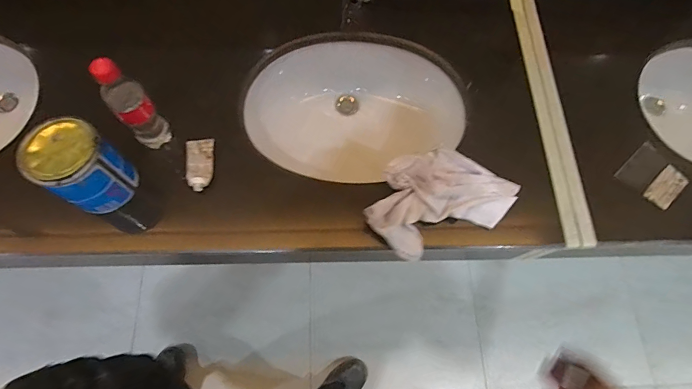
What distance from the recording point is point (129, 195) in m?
0.632

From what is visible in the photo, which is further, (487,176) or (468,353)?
(468,353)

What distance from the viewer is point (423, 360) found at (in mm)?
1373

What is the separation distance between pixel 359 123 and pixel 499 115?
46.4cm

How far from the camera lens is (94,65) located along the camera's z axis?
19.54 inches

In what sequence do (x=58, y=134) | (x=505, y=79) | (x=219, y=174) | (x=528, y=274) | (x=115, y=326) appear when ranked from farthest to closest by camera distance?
(x=528, y=274), (x=115, y=326), (x=505, y=79), (x=219, y=174), (x=58, y=134)

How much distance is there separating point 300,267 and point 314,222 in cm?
49.1

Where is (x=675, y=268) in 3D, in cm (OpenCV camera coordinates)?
(129.1, 29.1, 152.7)

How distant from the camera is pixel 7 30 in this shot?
0.927 meters

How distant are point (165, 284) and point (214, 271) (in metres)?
0.168

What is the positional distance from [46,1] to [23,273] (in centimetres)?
81.3

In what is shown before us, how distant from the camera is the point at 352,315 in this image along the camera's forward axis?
55.83 inches

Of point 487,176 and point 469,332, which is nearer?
point 487,176

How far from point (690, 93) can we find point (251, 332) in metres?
1.455

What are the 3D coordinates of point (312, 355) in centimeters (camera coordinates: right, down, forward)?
(-12.1, 57.0, 134.4)

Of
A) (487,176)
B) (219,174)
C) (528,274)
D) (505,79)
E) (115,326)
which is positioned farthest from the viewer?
(528,274)

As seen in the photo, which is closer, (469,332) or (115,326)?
(115,326)

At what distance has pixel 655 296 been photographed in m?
1.538

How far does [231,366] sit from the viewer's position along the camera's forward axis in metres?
1.327

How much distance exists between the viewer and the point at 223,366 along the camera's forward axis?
1.318m

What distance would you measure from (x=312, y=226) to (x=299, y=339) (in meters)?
0.593

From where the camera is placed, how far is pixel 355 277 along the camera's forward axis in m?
1.440

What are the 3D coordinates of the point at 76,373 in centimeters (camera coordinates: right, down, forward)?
(-22.8, 15.1, 31.6)
